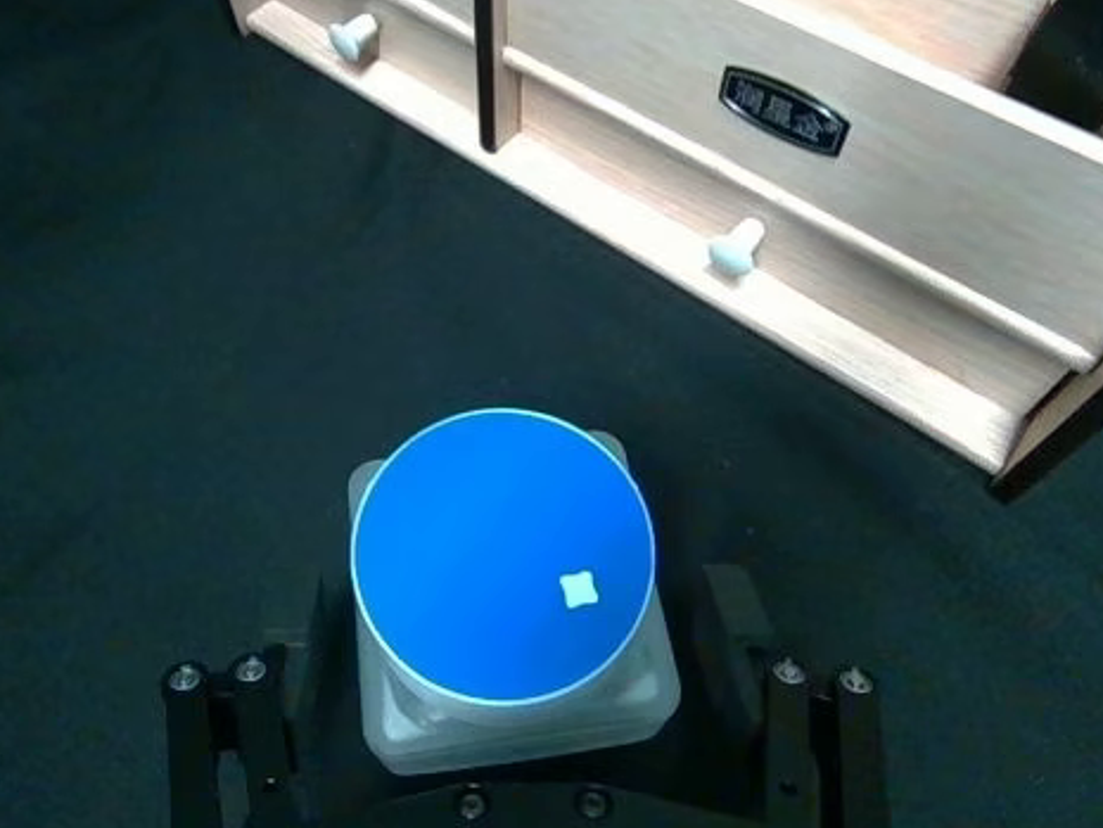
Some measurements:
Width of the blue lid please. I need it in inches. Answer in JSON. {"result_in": 2.1}
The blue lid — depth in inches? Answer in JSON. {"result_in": 6.5}
